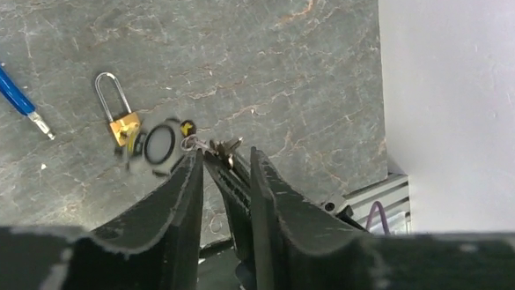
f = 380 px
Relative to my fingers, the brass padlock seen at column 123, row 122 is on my left.
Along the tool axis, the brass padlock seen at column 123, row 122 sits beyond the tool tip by 15.6 centimeters.
